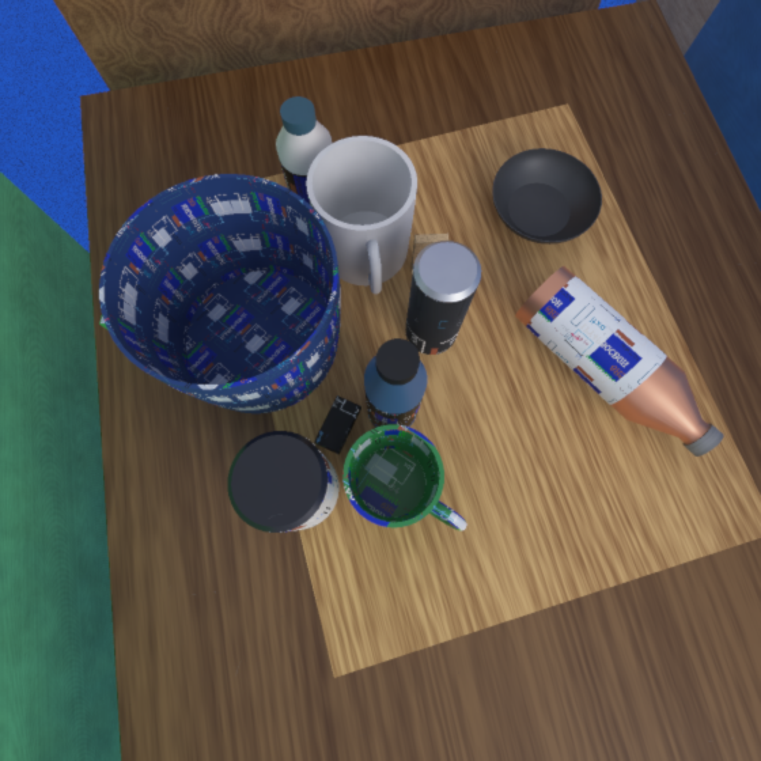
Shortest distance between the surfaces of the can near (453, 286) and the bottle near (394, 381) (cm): 4.0 centimeters
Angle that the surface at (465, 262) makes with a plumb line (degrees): 90 degrees
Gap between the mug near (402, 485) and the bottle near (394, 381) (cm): 0.7 centimeters
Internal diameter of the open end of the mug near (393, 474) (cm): 7.1 centimeters
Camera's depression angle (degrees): 74 degrees
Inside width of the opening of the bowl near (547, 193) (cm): 11.3 centimeters
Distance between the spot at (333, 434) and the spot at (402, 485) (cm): 8.1 centimeters
